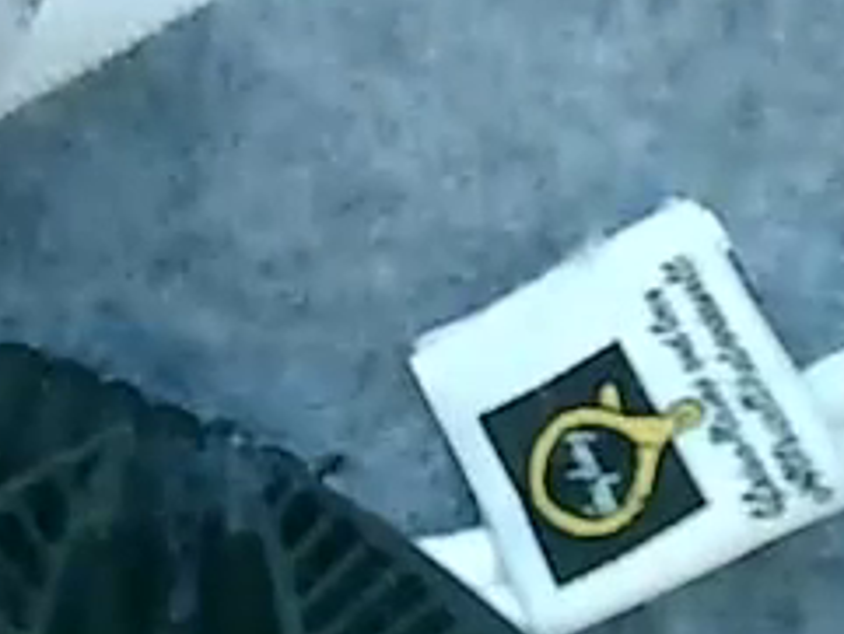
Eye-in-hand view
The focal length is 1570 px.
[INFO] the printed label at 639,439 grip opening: 3 cm
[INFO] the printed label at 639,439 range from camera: 13 cm
